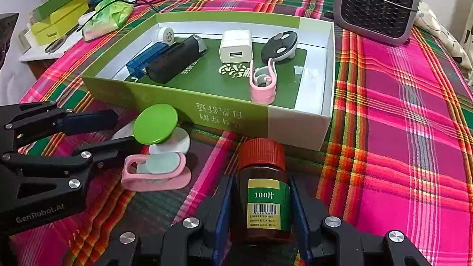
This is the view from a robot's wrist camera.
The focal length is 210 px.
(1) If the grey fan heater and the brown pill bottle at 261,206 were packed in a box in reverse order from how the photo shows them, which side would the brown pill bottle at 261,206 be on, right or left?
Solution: Right
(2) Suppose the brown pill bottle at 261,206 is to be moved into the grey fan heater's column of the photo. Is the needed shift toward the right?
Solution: Yes
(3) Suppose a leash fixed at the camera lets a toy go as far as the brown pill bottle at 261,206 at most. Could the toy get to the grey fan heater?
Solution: No
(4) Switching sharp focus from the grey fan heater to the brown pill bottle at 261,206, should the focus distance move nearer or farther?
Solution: Nearer
